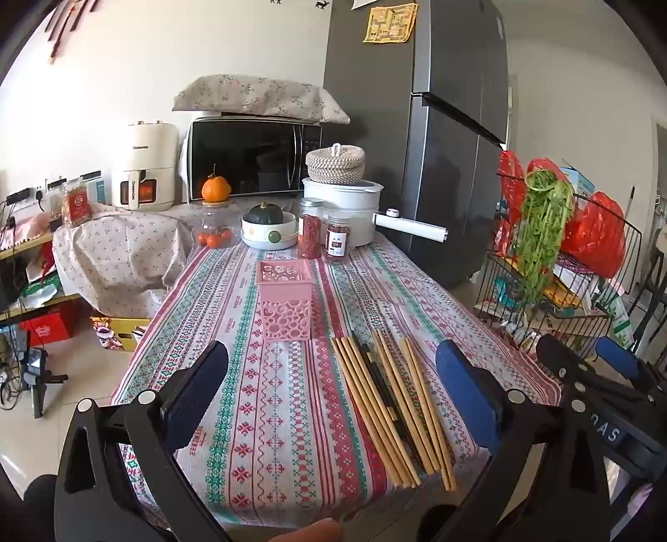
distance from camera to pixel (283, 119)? ~28.6 in.
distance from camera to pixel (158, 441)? ~1.6 in.
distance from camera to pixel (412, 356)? ~13.3 in.
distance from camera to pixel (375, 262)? ~26.4 in.
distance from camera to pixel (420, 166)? ~29.1 in.
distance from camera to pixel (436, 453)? ~7.8 in.
